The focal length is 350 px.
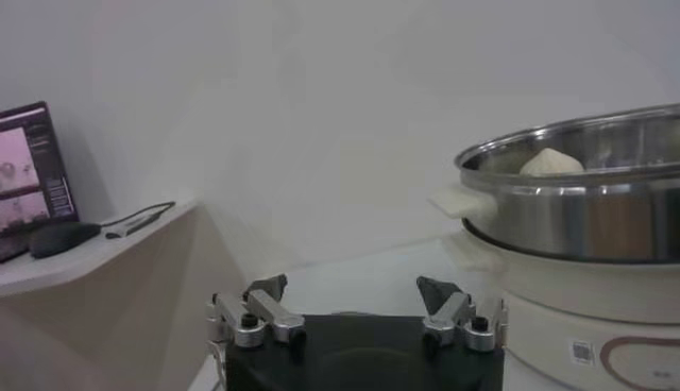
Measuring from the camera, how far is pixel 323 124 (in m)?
0.70

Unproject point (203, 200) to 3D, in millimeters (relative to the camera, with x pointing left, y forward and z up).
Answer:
(301, 760, -7)

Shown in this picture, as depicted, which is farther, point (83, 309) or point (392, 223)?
point (83, 309)

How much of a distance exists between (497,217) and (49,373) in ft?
3.77

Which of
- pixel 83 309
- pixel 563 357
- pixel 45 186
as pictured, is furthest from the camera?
pixel 83 309

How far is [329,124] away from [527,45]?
0.40m

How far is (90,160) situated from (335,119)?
54.1 cm

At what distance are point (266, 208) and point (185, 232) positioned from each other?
0.644 ft

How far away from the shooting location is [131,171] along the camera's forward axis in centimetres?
75.4

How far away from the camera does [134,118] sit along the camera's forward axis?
72.5 cm

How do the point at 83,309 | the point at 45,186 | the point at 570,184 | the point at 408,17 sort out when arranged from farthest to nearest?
the point at 83,309
the point at 45,186
the point at 408,17
the point at 570,184

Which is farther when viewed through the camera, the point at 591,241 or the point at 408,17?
the point at 408,17

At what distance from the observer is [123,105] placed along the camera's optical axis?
0.72m

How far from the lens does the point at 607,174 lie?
25.5 cm

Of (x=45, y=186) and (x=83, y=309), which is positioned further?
(x=83, y=309)

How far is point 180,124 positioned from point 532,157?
25.73 inches

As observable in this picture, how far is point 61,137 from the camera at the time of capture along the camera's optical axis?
74.5 centimetres

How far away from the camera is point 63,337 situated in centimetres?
86.8

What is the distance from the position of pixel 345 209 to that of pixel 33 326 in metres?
0.84

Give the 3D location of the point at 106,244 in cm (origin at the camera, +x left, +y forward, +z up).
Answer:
(34.5, 50.9, -7.0)

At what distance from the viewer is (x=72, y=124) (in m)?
0.74

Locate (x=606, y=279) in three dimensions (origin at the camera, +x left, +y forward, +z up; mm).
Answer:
(-214, 279, -67)

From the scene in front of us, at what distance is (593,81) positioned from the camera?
2.122 feet
